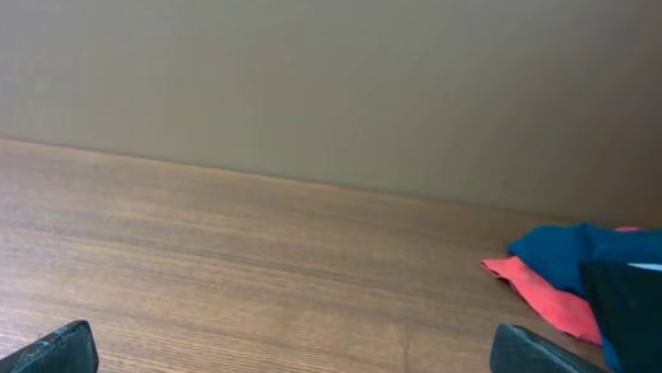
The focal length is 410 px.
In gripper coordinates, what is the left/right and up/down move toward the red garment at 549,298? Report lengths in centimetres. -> Right: 25.3 cm, down: 20.5 cm.
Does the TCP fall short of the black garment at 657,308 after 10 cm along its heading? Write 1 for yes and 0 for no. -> 1
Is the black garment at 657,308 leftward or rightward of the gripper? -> Right.
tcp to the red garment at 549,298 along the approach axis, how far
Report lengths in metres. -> 0.271 m.
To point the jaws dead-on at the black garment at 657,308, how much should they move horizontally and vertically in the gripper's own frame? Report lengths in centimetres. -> Right: 30.7 cm, down: 16.9 cm.
